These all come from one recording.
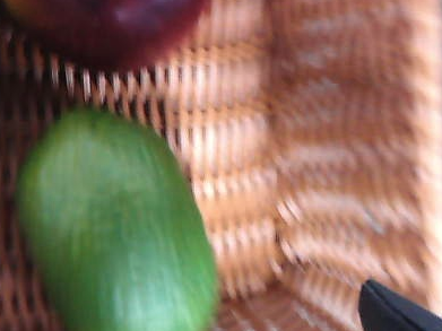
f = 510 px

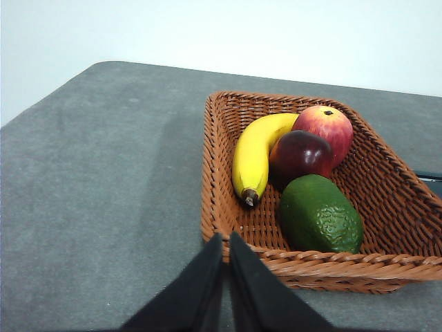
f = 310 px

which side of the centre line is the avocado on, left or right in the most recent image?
right

